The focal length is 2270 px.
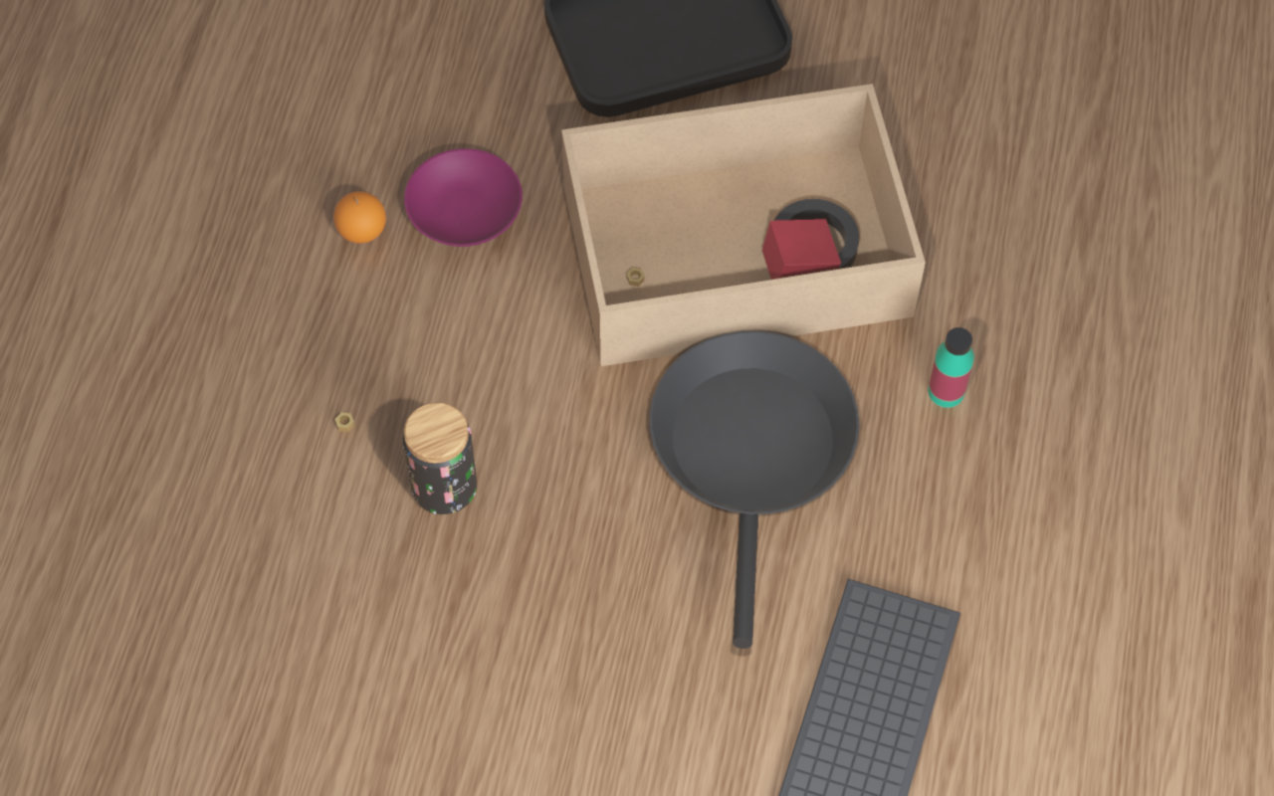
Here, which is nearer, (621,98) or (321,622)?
(321,622)

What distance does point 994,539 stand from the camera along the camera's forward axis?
2.58 metres

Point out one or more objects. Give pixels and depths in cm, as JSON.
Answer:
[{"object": "jar", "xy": [440, 458], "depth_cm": 247.0}, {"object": "bowl", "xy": [463, 197], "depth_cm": 279.8}]

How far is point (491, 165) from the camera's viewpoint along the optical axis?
2.80 metres

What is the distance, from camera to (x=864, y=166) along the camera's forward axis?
9.261 ft

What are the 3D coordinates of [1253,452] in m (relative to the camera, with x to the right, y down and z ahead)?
(0.714, 0.063, 2.632)

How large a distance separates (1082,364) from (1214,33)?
0.54 meters

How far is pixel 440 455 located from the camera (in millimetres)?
2469

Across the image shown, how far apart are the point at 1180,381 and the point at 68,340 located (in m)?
1.32

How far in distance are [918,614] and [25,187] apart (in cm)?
121.3

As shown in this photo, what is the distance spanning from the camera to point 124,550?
2564 millimetres

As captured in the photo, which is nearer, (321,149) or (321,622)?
(321,622)

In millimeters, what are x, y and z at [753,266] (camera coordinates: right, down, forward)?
(141, -160, 2751)

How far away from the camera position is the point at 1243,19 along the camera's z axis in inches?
115.93

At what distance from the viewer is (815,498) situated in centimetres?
260.0

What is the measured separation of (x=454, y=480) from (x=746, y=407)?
366 millimetres

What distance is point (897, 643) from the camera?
2.49 metres

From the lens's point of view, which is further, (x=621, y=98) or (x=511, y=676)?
(x=621, y=98)
